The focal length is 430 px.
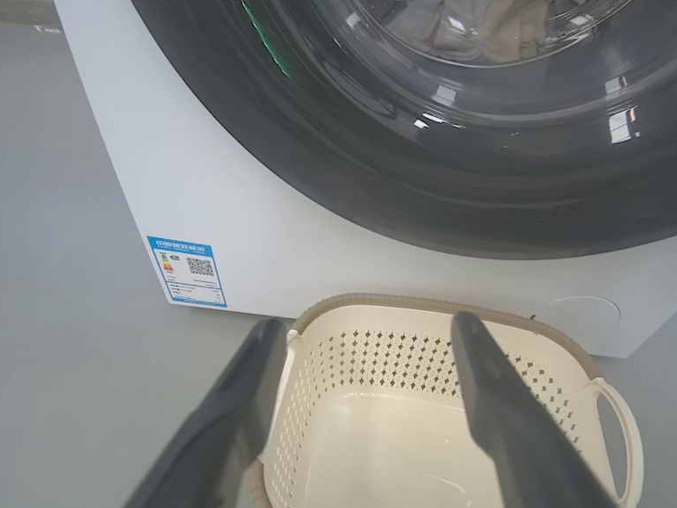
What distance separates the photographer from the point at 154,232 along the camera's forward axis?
427 millimetres

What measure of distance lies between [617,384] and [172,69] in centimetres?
55.2

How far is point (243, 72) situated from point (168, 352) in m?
0.334

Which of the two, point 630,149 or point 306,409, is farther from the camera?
point 306,409

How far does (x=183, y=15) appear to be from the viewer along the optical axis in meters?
0.250

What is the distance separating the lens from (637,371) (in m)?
0.490

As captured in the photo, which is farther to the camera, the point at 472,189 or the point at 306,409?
the point at 306,409

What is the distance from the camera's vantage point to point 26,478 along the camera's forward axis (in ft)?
1.300

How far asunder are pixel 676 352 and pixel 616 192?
1.232ft

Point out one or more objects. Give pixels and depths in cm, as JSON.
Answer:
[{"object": "blue label", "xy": [189, 270], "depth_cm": 46.2}, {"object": "basket", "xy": [381, 453], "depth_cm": 42.7}]

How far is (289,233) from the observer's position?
15.97 inches

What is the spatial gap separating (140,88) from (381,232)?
20.8 cm

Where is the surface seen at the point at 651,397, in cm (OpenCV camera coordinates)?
(36.3, 16.9, 46.4)

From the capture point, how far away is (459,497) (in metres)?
0.397

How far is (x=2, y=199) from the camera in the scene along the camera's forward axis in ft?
2.091

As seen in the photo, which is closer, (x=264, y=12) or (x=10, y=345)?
(x=264, y=12)

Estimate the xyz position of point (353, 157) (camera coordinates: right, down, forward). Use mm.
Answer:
(11, -67, 305)

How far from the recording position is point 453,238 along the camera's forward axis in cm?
34.0
